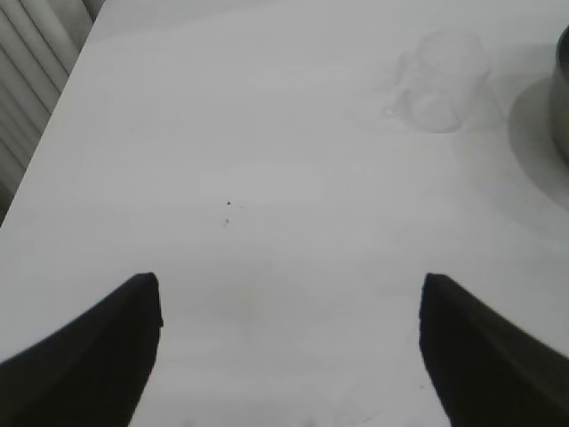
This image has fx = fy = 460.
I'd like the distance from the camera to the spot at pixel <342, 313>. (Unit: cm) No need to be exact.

35 centimeters

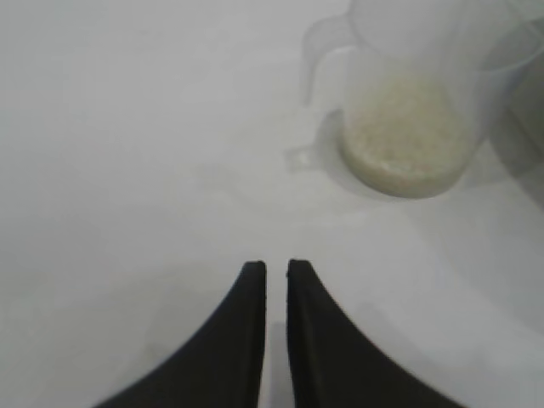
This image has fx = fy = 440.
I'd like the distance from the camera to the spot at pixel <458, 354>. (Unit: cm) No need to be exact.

16 centimeters

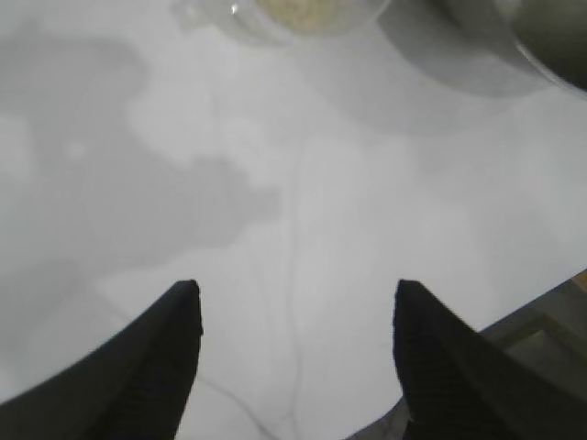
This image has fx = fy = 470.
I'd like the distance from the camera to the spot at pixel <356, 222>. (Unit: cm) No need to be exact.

31 centimeters

